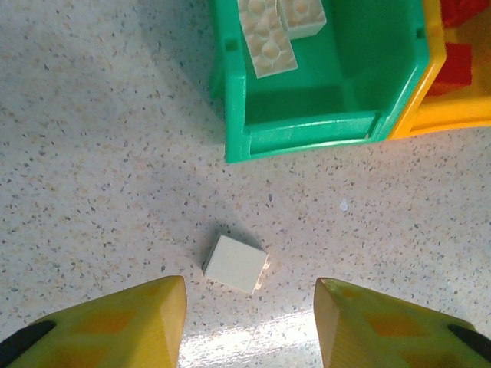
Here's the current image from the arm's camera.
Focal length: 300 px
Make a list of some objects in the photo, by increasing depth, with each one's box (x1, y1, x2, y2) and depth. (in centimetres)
- white toy brick: [237, 0, 298, 78], 20.7 cm
- white toy brick: [203, 235, 269, 294], 21.0 cm
- white toy brick: [278, 0, 327, 40], 21.4 cm
- yellow plastic bin: [389, 0, 491, 139], 21.7 cm
- green plastic bin: [209, 0, 429, 163], 22.7 cm
- red toy brick: [427, 43, 472, 96], 22.9 cm

